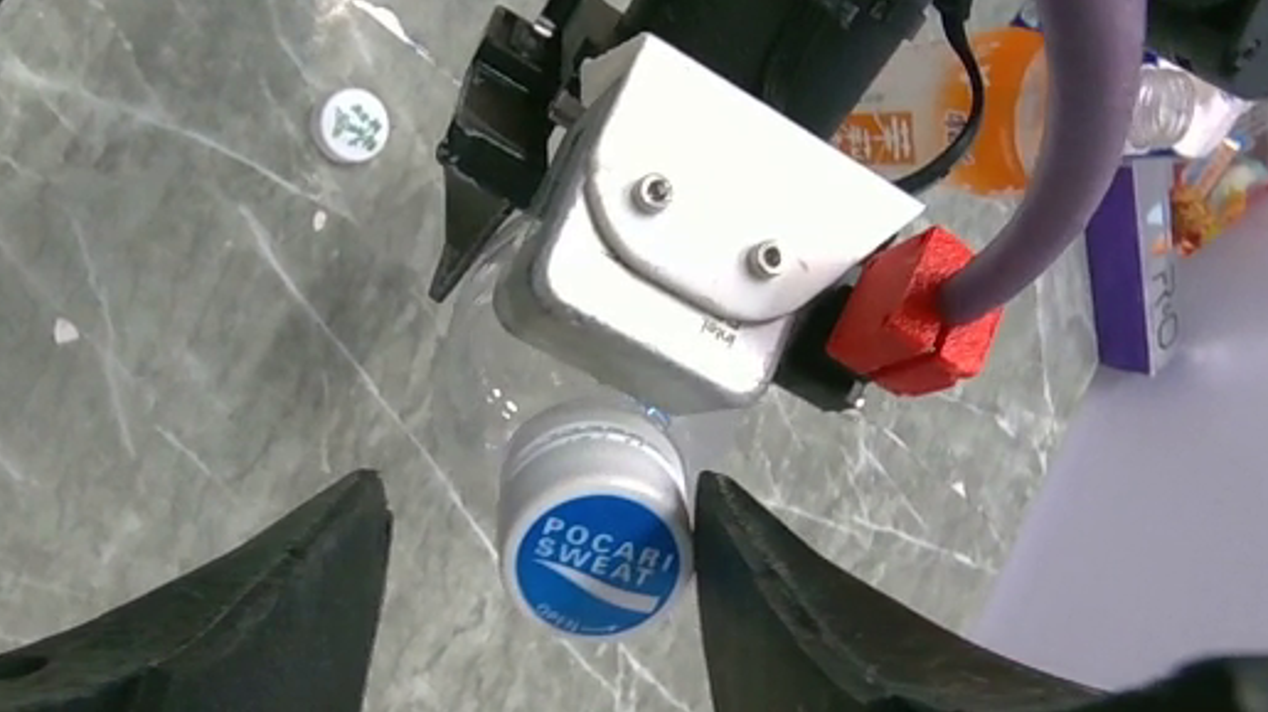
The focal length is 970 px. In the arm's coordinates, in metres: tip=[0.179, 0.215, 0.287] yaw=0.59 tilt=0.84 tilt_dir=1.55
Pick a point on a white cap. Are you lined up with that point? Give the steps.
White cap: at (350, 124)
Going straight down, the gripper lands at: (535, 496)
Gap right in the picture ≈ 0.070 m (measured parallel to the ground, though from here the point appears left of the landing spot)
Gap up in the picture ≈ 0.066 m
Picture right, in the arm's axes = (cos(yaw), sin(yaw)) = (cos(0.59), sin(0.59)) = (0.831, 0.556)
Picture up, in the arm's axes = (-sin(yaw), cos(yaw)) = (-0.556, 0.831)
Move = gap right * picture right + gap up * picture up = 0.070 * (0.831, 0.556) + 0.066 * (-0.556, 0.831) = (0.021, 0.094) m
New position = tip + move = (0.179, 0.215) + (0.021, 0.094) = (0.200, 0.309) m
Distance to move = sqrt(0.021^2 + 0.094^2) = 0.096 m
Lined up (within 0.02 m)? 0.096 >= 0.02, so no
